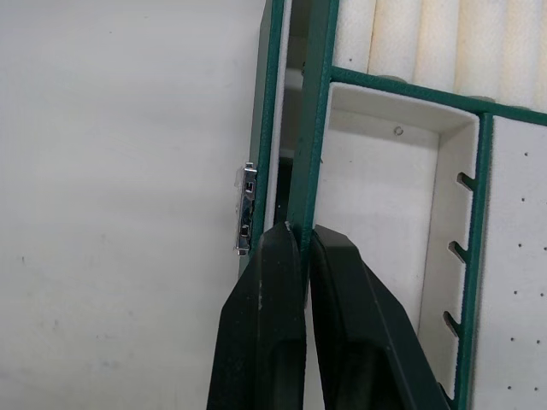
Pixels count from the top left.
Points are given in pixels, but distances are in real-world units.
<question>If I drew a straight line from the spot at pixel [203, 116] to the spot at pixel [420, 206], how long would it be?</question>
<answer>10.2 cm</answer>
<question>depth from camera for the spot at pixel [158, 59]</question>
<answer>15.5 cm</answer>
<question>Please tell me the depth of the metal clasp near [245, 210] as seen from the camera.</question>
<answer>10.9 cm</answer>
